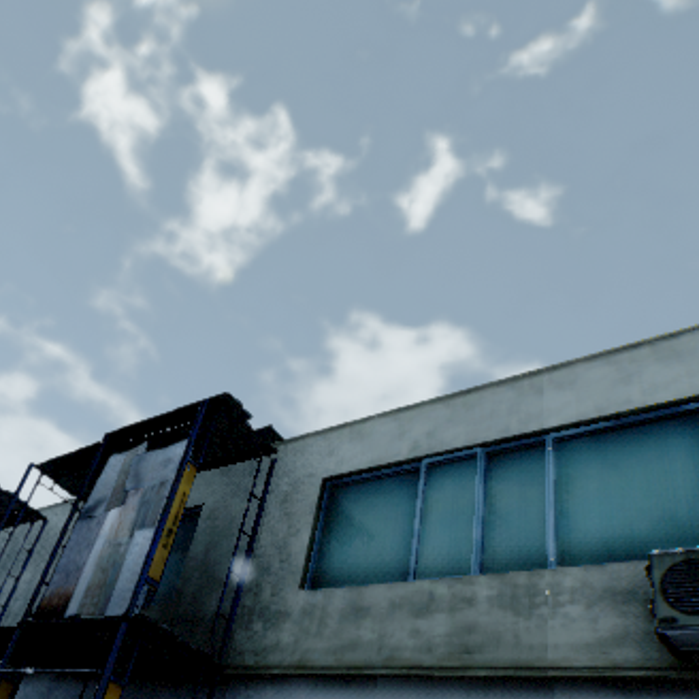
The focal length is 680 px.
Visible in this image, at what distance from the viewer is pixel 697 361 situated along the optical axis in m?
10.6

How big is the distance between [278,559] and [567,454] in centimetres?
540

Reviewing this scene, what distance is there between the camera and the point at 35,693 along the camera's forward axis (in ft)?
46.7

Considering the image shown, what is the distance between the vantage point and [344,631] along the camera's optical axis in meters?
10.7

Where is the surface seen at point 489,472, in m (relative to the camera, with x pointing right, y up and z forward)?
(2.19, -2.08, 11.58)

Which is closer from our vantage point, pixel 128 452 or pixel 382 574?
pixel 382 574

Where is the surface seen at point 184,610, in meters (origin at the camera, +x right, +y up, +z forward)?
(-3.36, -5.35, 13.07)

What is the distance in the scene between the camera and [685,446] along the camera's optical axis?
398 inches

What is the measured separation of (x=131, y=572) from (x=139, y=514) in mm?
1194

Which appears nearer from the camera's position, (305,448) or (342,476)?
(342,476)

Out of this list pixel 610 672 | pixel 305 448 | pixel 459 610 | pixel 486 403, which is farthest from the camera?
pixel 305 448

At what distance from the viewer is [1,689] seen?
33.9 feet

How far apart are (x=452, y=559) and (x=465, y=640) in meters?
1.43

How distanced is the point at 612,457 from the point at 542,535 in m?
1.53

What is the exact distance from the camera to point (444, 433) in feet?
40.7

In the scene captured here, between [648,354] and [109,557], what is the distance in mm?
9143

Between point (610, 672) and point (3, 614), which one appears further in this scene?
point (3, 614)

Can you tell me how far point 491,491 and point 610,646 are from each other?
314 cm

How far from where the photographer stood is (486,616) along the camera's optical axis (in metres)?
9.64

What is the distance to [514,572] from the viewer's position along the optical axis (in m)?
9.89

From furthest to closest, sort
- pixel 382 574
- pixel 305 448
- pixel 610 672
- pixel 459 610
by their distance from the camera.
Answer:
pixel 305 448 > pixel 382 574 > pixel 459 610 > pixel 610 672

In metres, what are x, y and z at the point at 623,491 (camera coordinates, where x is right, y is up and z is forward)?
(3.69, -2.05, 10.13)

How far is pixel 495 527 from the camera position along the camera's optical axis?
1081cm
